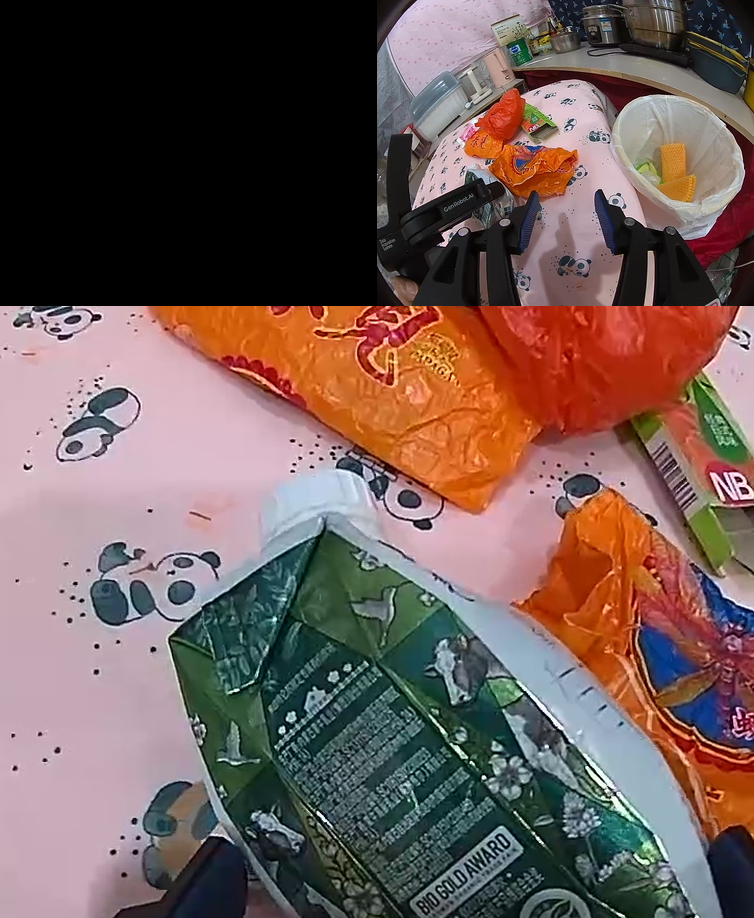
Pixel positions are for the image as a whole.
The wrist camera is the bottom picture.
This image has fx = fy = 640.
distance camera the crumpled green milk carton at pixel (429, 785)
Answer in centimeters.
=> 9.8
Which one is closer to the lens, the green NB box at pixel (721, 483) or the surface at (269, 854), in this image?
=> surface at (269, 854)
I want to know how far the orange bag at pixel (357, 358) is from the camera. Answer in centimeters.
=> 18.2
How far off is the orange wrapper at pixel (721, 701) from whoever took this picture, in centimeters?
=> 13.8
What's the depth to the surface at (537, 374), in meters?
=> 0.171
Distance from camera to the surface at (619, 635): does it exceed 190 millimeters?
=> no
